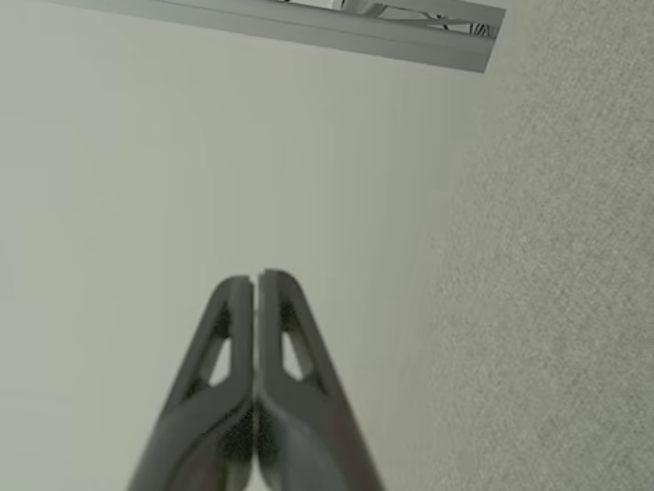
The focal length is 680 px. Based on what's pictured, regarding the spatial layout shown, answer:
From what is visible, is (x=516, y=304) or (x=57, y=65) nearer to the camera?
(x=516, y=304)

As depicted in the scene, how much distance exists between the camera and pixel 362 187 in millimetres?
798

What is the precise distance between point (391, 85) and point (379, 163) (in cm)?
9.3

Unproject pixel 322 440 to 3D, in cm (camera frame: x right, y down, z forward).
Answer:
(-0.1, 2.1, 7.5)

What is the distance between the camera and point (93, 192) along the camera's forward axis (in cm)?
77.8

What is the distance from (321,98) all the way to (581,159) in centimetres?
48.1

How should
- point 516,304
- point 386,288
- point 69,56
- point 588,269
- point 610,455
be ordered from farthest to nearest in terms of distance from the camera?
1. point 386,288
2. point 69,56
3. point 516,304
4. point 588,269
5. point 610,455

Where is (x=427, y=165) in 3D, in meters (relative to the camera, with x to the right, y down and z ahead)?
(0.111, -0.092, 0.789)

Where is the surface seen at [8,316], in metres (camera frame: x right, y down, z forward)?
(-0.424, 0.094, 0.863)

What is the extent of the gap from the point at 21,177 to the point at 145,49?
22.0 cm

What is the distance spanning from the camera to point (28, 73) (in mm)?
696

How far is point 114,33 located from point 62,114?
0.111 meters

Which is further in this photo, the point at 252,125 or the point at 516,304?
the point at 252,125

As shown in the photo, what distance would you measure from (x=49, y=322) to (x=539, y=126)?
737mm

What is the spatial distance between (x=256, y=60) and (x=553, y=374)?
20.55 inches

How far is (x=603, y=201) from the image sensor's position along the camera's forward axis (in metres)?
0.266

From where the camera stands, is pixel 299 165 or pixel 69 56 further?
pixel 299 165

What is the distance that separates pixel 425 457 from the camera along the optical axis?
40.0cm

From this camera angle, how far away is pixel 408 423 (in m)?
0.434

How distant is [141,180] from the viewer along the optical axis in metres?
0.775

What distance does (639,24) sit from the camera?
262mm

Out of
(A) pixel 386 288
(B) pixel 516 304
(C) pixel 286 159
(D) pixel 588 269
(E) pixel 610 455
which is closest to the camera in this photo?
(E) pixel 610 455

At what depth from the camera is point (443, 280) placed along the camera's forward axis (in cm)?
41.9
